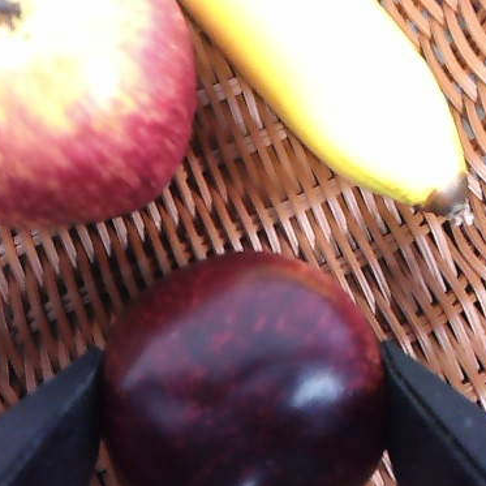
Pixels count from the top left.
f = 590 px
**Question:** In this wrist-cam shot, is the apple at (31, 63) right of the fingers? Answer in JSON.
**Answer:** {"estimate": false}

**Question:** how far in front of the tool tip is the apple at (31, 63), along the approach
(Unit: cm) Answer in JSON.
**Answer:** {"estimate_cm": 1.3}

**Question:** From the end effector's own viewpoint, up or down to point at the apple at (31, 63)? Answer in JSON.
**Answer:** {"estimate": "up"}

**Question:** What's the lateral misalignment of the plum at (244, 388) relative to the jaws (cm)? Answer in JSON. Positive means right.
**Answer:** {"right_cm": -0.1}

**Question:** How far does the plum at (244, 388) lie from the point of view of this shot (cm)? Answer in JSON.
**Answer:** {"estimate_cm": 9.5}

